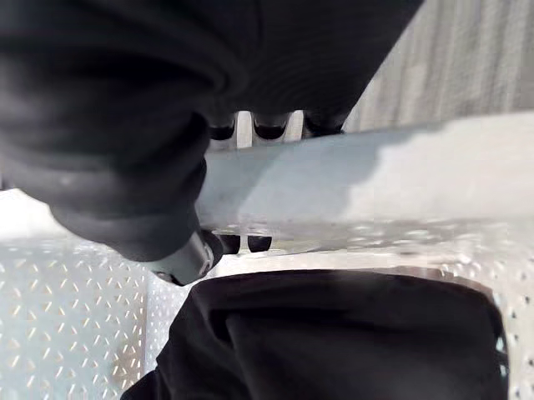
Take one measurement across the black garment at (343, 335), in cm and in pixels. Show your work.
Actual size ≈ 19.0 cm
Edge pixels: (168, 335), (505, 335)
Size in pixels = 505 - 168 = 337 px
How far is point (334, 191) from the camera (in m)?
0.080
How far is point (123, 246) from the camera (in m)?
0.068
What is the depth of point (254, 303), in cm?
14.0
